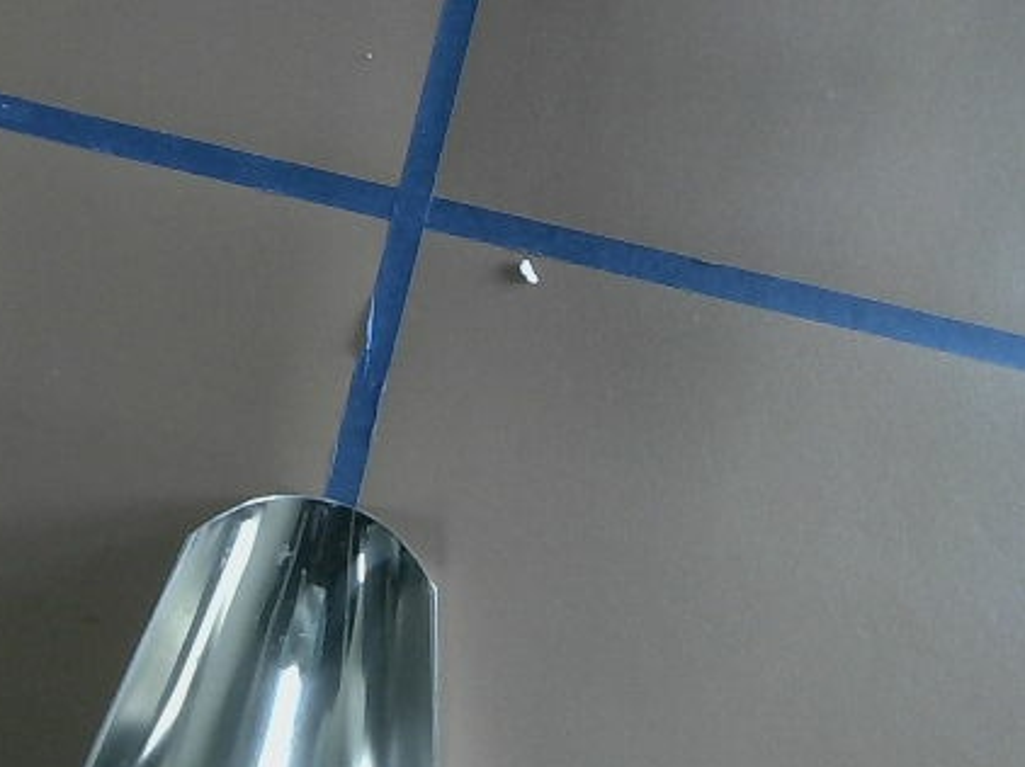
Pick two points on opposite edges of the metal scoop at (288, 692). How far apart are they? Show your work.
Physical size ≈ 8.7 cm
Opposite edges: (117, 692), (433, 692)
Size in pixels = 433 - 117 = 316 px
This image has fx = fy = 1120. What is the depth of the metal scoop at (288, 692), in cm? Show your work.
Distance from the camera = focal length · physical size / size in pixels = 1120 · 8.7 / 316 = 30.8 cm
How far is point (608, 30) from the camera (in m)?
0.34
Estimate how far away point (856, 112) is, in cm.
33.7
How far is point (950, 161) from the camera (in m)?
0.34
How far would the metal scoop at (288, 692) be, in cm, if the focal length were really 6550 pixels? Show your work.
Distance from the camera = focal length · physical size / size in pixels = 6550 · 8.7 / 316 = 180.3 cm
